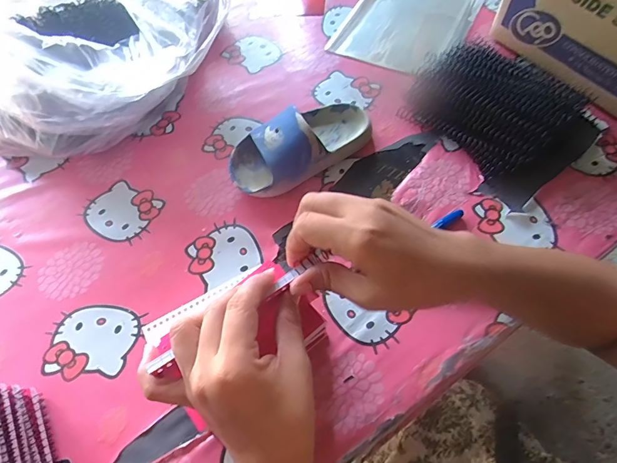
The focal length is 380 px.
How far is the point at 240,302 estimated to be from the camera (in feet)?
0.756

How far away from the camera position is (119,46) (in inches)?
17.61

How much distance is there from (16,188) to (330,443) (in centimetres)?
46.2

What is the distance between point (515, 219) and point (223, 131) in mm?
360

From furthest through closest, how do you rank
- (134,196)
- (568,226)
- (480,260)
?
1. (134,196)
2. (568,226)
3. (480,260)

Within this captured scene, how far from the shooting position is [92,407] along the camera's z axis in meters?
0.337

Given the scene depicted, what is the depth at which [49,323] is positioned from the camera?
14.88 inches

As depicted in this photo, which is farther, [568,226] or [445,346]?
[568,226]

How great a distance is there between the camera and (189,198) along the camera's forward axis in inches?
17.38

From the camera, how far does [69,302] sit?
0.388 m

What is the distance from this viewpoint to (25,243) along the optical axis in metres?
0.422

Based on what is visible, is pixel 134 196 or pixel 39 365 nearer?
pixel 39 365

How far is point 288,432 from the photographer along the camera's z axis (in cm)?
21.6

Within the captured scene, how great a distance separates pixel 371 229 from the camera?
0.738ft

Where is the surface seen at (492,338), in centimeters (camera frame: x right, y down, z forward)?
(16.6, 9.7, 34.1)

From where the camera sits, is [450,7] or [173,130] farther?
[450,7]

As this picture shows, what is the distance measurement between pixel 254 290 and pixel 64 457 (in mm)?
242

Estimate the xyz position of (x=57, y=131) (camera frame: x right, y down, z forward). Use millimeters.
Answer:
(-277, -110, 417)

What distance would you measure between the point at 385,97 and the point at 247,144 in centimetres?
19.0

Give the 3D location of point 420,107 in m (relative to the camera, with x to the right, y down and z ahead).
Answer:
(0.138, -0.152, 0.464)

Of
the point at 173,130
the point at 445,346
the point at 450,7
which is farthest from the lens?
the point at 450,7

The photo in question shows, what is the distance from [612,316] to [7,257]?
0.570 m

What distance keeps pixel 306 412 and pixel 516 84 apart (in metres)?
0.404
